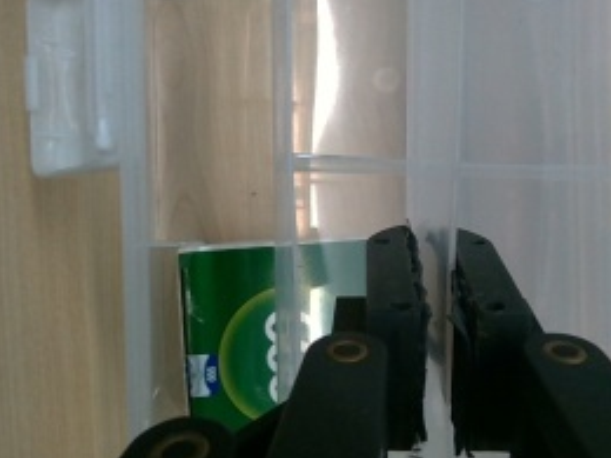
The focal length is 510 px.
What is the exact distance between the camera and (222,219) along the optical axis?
270 millimetres

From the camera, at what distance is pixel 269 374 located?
0.192 metres

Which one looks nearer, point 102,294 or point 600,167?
point 600,167

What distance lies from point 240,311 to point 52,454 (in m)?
0.130

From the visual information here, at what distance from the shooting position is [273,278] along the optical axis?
19.1cm

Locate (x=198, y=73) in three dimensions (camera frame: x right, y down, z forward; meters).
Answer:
(-0.052, -0.078, 0.268)

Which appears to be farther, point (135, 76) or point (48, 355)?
point (48, 355)

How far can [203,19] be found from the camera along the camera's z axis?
0.269 m

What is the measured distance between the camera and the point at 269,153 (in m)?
0.275

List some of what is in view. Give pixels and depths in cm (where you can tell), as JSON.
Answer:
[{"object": "green pack", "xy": [245, 332], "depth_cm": 19.1}, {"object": "thin clear divider", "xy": [435, 167]}]

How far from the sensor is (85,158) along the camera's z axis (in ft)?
0.610

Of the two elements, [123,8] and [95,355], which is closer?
[123,8]

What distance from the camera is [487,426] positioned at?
75mm

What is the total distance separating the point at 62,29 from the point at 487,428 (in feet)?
0.644

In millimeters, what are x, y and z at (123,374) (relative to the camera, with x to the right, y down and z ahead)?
(-85, 70, 257)

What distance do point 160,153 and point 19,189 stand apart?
6.1 cm

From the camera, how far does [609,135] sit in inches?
6.79

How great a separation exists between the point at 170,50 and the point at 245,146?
0.191 feet
